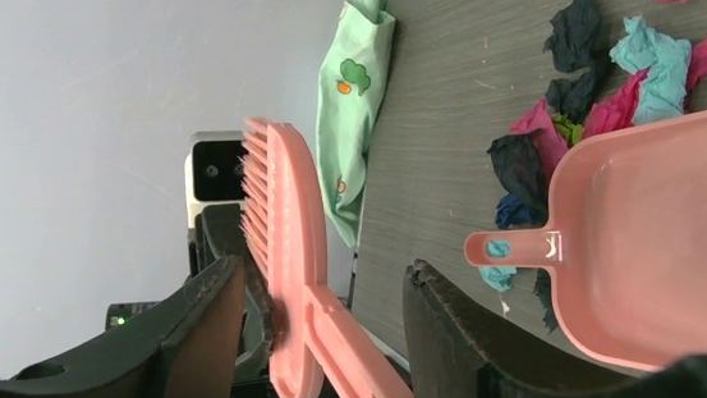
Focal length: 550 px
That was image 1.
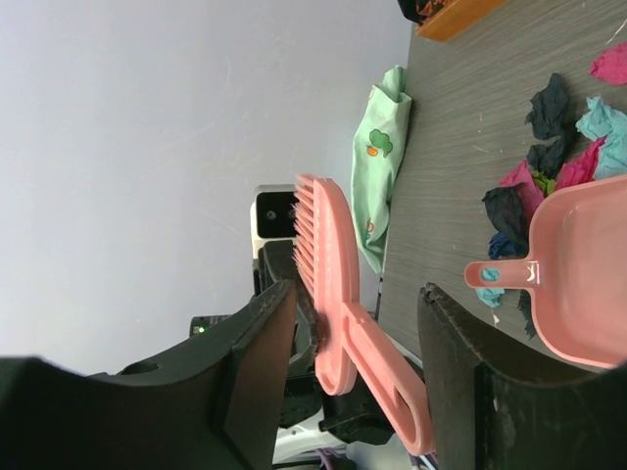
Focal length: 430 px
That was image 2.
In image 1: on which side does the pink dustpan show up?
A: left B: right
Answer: B
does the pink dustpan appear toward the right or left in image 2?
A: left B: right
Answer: B
